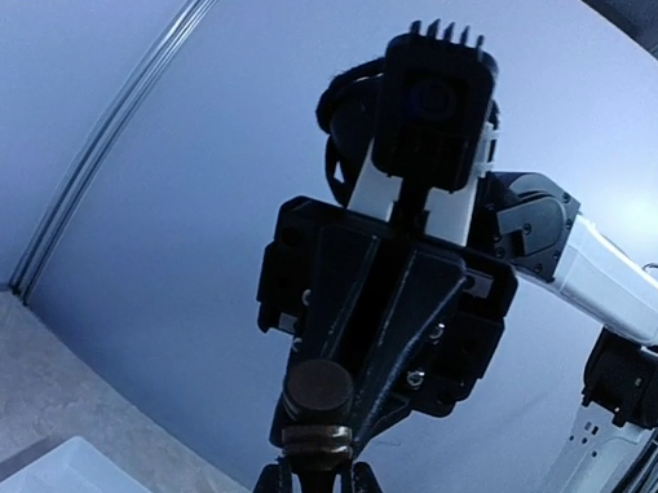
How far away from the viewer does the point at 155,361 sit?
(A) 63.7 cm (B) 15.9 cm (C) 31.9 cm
(A)
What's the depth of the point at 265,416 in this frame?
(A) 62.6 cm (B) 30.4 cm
(A)
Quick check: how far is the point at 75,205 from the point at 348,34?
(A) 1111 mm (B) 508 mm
(B)
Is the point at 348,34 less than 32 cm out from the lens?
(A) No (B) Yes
(A)
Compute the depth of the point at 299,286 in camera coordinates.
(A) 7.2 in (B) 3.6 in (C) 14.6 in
(A)
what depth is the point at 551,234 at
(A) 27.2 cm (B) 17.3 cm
(A)
